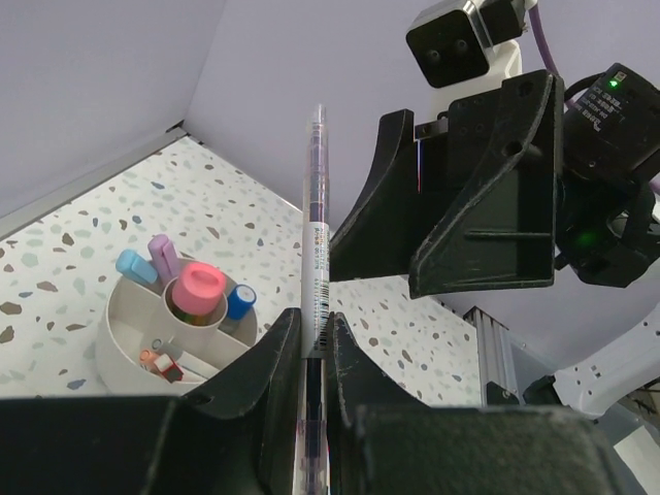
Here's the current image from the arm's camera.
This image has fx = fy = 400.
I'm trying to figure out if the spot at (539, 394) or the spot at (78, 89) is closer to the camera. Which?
The spot at (78, 89)

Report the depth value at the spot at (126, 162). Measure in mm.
~636mm

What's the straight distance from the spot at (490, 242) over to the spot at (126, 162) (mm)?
~623mm

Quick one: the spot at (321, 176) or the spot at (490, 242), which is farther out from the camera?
The spot at (490, 242)

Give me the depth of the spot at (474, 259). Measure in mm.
~176mm

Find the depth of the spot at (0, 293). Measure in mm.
~411mm

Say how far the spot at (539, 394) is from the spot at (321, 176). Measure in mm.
~592mm

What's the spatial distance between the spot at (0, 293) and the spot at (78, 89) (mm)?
~245mm

